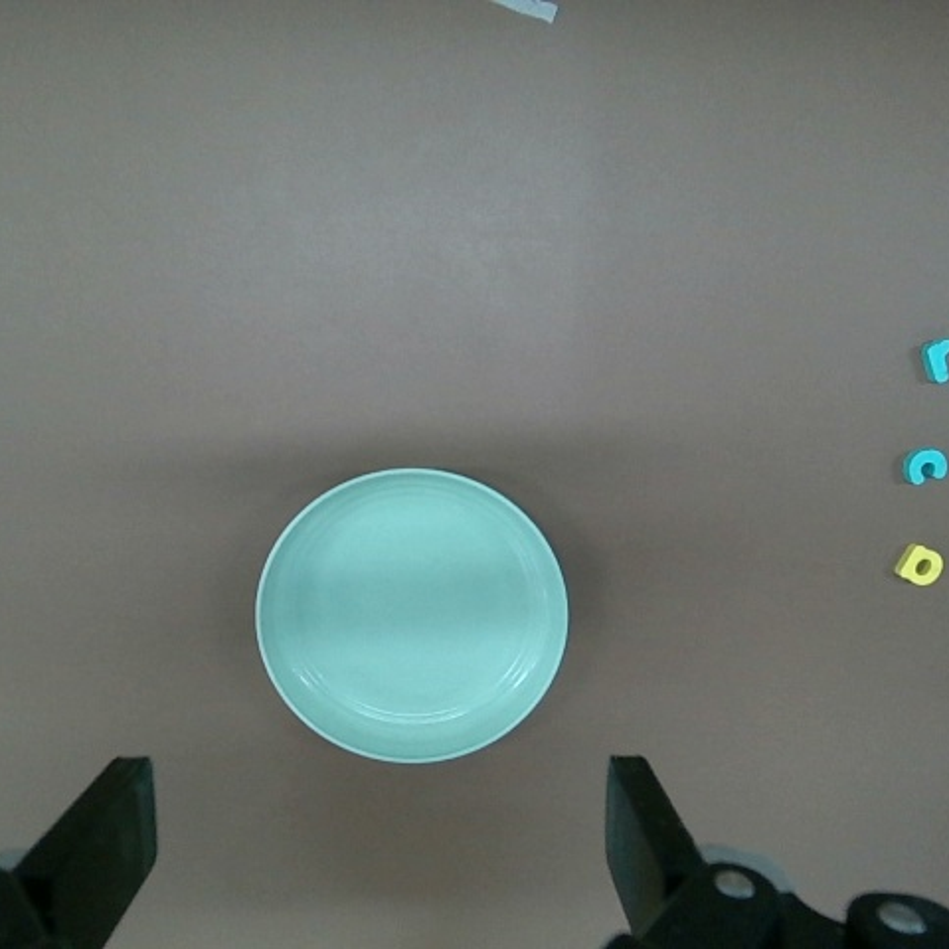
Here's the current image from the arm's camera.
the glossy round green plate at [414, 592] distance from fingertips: 337 mm.
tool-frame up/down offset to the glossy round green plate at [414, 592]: 38 mm down.
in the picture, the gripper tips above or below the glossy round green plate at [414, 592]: Below.
